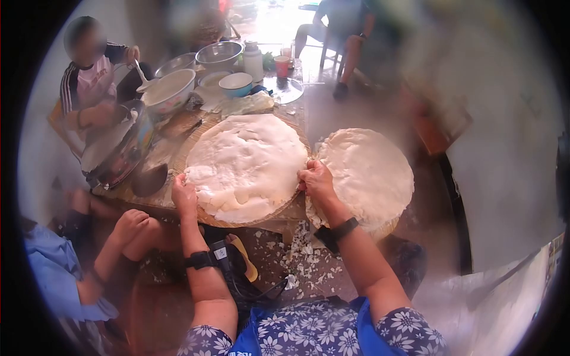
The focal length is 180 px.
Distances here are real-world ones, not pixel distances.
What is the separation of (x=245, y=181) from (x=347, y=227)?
0.272 m

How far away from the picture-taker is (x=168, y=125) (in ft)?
1.866

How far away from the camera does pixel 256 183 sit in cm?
45.1

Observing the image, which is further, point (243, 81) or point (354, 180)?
point (243, 81)

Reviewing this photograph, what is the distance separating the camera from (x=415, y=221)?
0.946 meters

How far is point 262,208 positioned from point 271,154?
151 millimetres

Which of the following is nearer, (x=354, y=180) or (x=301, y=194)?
(x=301, y=194)

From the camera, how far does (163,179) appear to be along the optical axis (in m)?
0.451

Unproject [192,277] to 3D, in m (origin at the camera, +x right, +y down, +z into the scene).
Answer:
(-0.211, 0.210, 0.292)

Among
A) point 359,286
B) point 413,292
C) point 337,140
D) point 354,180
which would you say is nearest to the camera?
point 359,286

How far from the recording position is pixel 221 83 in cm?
61.8

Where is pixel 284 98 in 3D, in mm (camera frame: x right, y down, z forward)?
(-36, -313, 678)

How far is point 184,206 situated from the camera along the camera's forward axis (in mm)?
344

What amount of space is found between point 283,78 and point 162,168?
65.5cm

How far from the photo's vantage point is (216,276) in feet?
1.031

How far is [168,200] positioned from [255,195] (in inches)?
10.81

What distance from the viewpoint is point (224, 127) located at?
541mm

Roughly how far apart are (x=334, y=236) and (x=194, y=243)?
30.4 cm

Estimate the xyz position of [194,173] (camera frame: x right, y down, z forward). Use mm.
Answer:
(-276, -11, 451)

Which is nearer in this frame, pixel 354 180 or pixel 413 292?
pixel 413 292

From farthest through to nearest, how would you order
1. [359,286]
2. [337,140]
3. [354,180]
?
[337,140]
[354,180]
[359,286]

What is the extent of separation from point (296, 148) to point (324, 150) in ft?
0.434

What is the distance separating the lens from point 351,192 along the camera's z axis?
0.531 metres
